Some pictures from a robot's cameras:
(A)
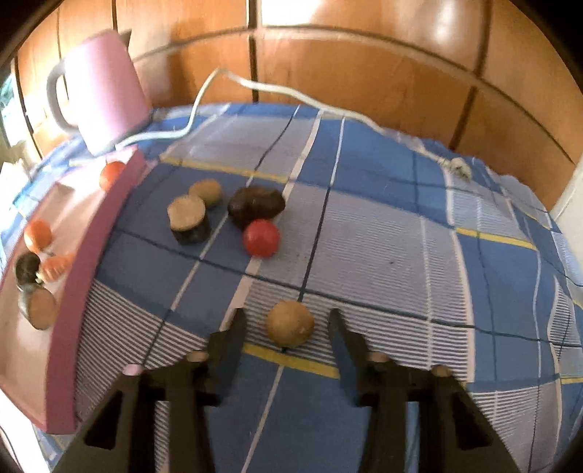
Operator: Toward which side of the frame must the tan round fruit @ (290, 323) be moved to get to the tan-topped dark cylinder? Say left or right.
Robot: left
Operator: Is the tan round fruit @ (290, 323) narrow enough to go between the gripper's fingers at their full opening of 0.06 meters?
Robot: yes
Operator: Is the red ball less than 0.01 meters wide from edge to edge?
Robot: no
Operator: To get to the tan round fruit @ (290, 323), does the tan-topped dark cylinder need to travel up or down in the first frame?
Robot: down
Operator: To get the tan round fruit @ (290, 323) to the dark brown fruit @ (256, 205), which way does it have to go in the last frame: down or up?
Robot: up
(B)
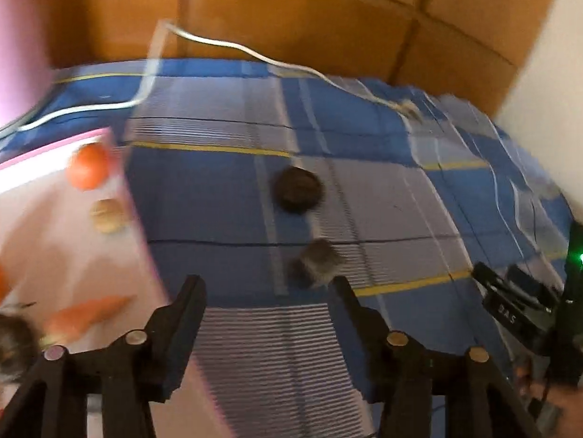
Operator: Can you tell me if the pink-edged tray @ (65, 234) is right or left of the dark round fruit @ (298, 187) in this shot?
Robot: left
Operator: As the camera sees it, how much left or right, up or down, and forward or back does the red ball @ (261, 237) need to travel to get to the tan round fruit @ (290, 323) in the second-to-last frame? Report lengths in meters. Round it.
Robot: right 0.02 meters, down 0.05 meters, back 0.04 meters
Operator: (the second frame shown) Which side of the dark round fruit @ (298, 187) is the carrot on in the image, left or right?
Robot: left
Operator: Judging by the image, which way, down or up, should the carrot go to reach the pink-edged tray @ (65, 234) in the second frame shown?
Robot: up
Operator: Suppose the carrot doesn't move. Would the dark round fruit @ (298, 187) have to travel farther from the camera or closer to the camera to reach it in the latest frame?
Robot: closer
